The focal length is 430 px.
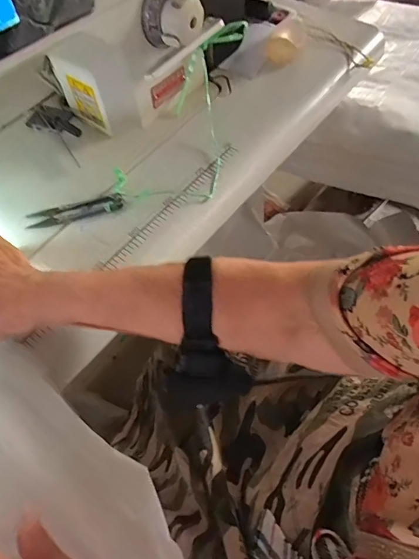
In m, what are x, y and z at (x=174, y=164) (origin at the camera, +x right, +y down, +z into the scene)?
(-0.037, -0.123, 0.455)

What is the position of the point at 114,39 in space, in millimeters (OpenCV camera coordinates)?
(-89, -224, 397)

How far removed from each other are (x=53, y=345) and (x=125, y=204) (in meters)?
0.155

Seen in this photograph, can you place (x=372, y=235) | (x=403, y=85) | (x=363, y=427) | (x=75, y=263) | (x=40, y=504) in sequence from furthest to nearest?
(x=372, y=235)
(x=403, y=85)
(x=75, y=263)
(x=363, y=427)
(x=40, y=504)

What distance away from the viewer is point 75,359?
0.360 meters

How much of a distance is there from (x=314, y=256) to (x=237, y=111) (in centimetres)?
50.4

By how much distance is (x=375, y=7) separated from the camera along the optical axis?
780 mm

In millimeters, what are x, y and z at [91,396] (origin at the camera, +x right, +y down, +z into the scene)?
(-245, 242, 879)

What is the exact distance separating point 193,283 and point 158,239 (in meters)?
0.129

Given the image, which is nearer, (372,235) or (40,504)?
(40,504)

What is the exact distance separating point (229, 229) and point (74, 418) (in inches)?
23.89

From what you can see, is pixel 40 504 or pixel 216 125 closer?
pixel 40 504

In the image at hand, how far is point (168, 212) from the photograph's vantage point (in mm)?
425

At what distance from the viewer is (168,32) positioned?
0.410 m

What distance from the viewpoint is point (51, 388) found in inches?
13.51

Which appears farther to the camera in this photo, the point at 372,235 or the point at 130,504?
the point at 372,235

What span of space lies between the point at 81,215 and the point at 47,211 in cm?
3.9

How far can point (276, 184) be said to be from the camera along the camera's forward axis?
114.0cm

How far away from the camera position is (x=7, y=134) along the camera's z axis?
0.491 meters

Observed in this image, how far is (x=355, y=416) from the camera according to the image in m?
0.395

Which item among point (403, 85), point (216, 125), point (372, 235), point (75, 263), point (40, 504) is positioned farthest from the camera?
point (372, 235)

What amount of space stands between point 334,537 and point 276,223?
748 millimetres

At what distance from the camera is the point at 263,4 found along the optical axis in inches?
21.20
